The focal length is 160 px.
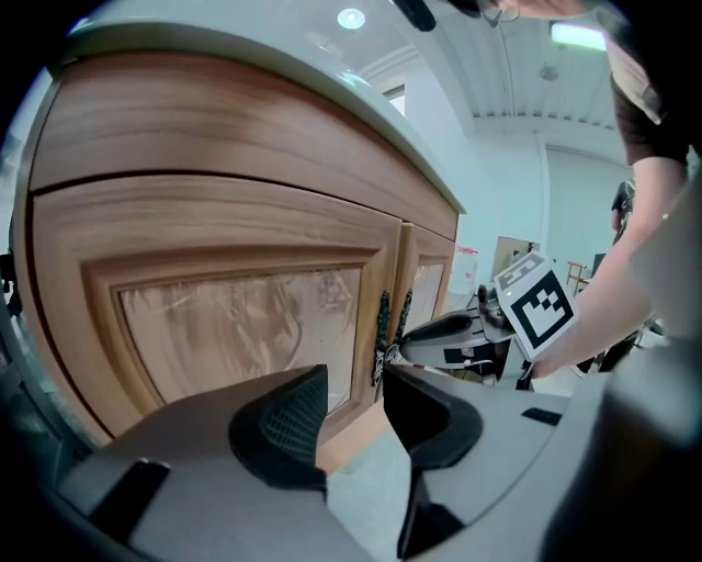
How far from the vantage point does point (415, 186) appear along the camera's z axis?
18.5 cm

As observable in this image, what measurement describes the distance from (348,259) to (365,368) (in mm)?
141

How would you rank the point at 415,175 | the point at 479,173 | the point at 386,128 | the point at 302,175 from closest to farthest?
the point at 302,175 → the point at 386,128 → the point at 415,175 → the point at 479,173

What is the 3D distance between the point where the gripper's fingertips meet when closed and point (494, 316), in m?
0.148

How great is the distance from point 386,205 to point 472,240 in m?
2.787

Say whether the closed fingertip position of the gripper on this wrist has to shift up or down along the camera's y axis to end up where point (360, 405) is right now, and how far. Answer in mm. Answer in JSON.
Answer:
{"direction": "down", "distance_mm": 126}

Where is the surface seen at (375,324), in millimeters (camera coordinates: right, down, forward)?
(26, 48, 187)

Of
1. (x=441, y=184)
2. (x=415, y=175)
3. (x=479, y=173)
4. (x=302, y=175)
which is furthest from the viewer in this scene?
(x=479, y=173)

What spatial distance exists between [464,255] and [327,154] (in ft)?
6.960

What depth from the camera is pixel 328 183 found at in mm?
104

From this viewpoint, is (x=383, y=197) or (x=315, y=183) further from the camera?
(x=383, y=197)

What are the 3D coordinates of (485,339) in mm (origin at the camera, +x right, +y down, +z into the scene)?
(132, 57, 136)

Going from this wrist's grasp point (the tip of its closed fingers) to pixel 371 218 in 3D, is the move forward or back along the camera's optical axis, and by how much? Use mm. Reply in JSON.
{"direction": "forward", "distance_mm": 33}

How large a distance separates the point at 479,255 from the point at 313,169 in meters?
2.853

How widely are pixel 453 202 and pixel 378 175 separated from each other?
245 millimetres

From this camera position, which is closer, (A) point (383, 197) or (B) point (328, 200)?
(B) point (328, 200)

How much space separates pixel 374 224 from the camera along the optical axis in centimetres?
14.7

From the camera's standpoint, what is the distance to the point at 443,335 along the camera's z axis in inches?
7.10

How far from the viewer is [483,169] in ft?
6.118

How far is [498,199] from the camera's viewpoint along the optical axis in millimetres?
1818

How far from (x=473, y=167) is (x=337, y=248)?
3.183 m

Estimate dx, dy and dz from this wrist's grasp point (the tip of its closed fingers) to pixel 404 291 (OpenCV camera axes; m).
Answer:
(0.056, -0.042, 0.094)

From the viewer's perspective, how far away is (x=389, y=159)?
14.0cm

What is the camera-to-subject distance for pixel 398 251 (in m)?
0.183

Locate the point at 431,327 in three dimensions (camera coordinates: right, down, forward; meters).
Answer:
(0.105, 0.060, 0.206)

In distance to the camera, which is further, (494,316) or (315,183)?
(494,316)

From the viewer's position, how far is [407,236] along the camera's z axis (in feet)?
0.601
